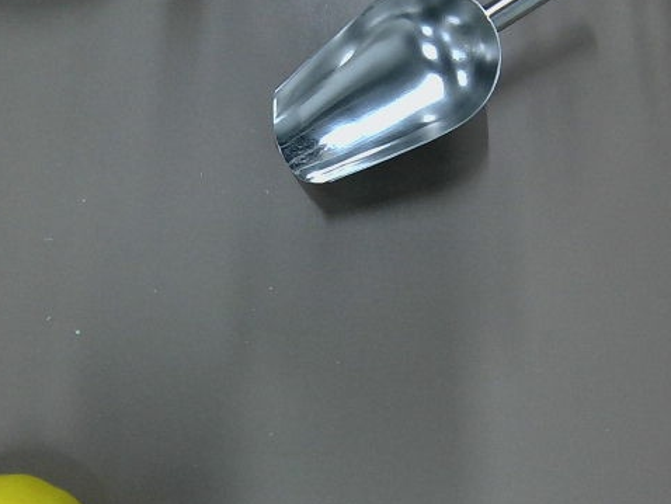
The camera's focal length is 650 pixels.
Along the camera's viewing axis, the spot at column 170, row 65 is 44.2 cm out.
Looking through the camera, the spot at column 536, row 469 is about 38.0 cm away.
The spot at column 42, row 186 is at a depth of 42.0 cm.
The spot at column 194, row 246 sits 41.1 cm from the camera.
